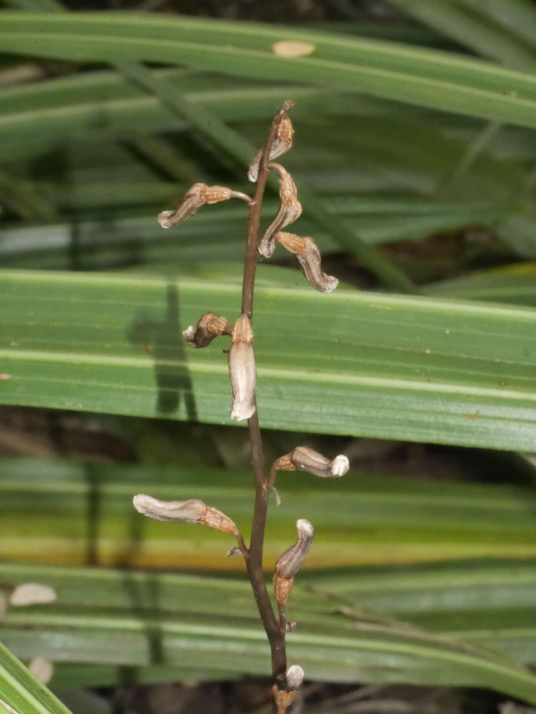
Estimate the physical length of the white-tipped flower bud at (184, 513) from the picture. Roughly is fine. 2 cm
